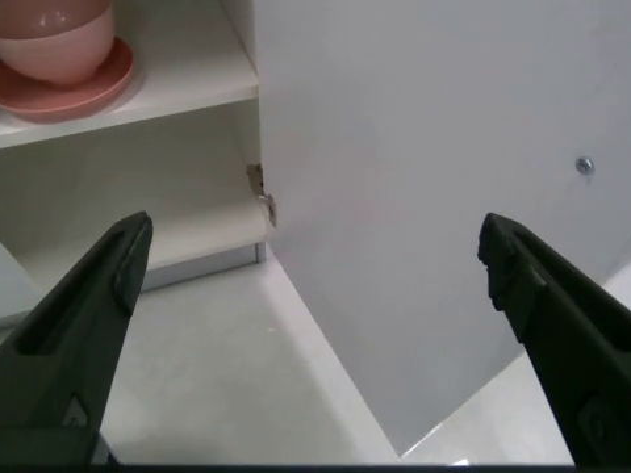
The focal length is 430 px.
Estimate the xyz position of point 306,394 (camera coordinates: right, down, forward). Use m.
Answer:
(-0.015, 0.261, 0.700)

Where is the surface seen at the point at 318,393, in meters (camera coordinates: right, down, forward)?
(0.004, 0.259, 0.703)

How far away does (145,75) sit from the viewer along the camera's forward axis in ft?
1.640

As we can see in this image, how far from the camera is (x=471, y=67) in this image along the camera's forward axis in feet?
0.770

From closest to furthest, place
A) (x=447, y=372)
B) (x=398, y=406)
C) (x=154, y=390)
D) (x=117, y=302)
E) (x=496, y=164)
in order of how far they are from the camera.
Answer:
(x=117, y=302) < (x=496, y=164) < (x=447, y=372) < (x=398, y=406) < (x=154, y=390)

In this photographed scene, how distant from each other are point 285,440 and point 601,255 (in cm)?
57.2

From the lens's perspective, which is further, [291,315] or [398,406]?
[291,315]

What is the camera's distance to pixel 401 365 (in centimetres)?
44.9

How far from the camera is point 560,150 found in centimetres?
21.0

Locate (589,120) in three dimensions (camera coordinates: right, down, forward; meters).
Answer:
(0.120, -0.051, 0.194)

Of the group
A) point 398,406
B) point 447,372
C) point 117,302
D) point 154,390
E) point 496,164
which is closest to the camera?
point 117,302

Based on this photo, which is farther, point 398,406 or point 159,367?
point 159,367

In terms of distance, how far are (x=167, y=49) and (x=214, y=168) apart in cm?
28.8

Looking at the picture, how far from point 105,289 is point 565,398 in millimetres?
99

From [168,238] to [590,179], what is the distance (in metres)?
0.624

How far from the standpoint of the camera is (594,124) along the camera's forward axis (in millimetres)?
192

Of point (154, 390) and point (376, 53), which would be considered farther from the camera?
point (154, 390)

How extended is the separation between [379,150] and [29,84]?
0.404 metres

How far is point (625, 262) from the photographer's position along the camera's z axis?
20.2cm

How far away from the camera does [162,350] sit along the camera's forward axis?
725mm

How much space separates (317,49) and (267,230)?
0.395 meters

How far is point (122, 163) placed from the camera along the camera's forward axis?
0.797 m

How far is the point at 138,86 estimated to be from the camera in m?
0.488
